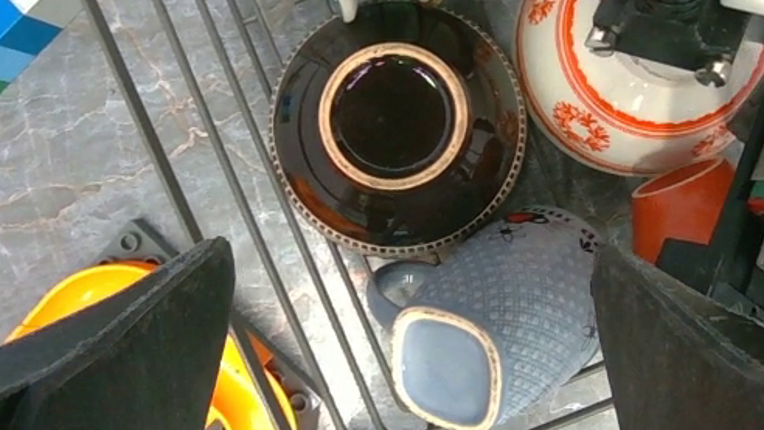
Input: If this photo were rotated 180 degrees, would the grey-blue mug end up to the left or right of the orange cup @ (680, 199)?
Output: right
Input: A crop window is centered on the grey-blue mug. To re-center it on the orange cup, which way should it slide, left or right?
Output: right
